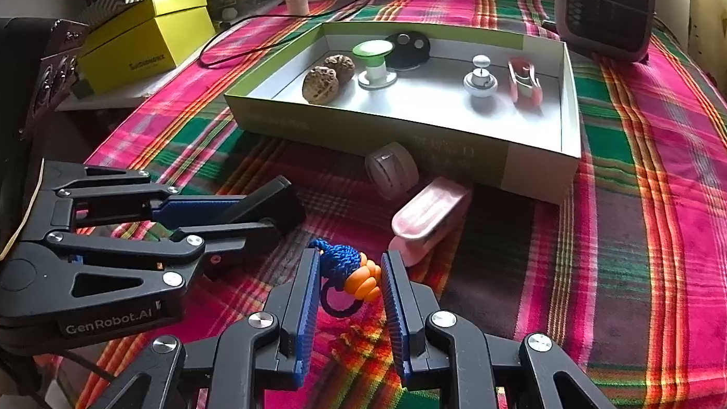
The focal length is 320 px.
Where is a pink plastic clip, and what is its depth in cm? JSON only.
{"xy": [437, 208], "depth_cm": 13.7}
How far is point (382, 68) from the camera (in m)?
0.252
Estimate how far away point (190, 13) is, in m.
0.453
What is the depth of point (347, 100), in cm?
24.9
